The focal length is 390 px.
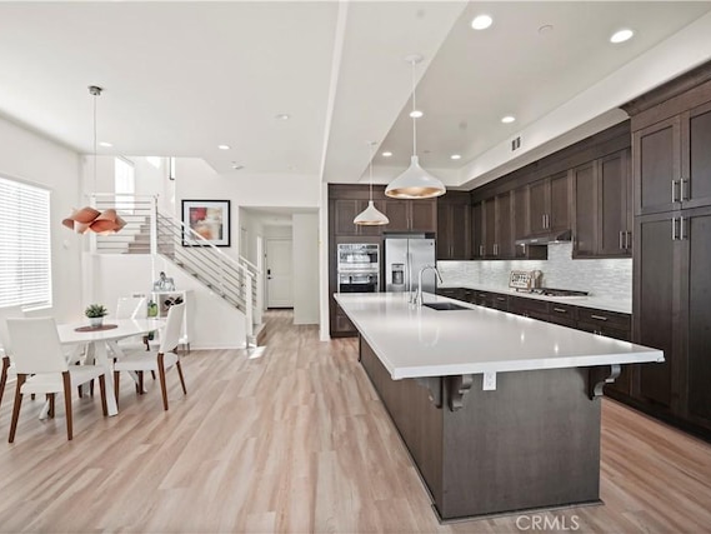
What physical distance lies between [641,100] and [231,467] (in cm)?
393

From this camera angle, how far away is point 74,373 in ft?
10.4

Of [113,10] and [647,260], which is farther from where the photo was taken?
[647,260]

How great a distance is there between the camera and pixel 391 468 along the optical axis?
2373 millimetres

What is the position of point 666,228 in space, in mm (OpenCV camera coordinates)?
(2299, -286, 2810)

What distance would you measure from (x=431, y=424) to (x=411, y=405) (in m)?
0.41

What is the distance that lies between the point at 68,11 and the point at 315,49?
1491 mm

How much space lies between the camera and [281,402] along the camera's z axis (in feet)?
11.8

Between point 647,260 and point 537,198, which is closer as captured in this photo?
point 647,260

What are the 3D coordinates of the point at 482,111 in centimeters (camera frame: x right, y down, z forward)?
(134, -162, 404)

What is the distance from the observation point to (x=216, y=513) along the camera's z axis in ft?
6.51

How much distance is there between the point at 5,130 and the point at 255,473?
14.6 ft

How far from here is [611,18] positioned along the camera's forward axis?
7.95 feet

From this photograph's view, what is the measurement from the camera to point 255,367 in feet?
15.9

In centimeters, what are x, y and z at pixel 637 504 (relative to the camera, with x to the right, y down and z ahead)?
(144, 121, 194)

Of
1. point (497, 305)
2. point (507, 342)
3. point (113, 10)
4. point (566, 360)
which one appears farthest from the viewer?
point (497, 305)

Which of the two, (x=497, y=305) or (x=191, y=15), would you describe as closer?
(x=191, y=15)

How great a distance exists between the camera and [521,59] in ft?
9.65

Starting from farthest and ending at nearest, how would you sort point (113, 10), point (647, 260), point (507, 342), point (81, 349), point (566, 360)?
point (81, 349) → point (647, 260) → point (113, 10) → point (507, 342) → point (566, 360)

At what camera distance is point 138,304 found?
4438 mm

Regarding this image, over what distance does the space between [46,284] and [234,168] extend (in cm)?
297

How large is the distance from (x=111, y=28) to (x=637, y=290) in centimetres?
424

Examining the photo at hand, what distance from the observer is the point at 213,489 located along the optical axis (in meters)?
2.20
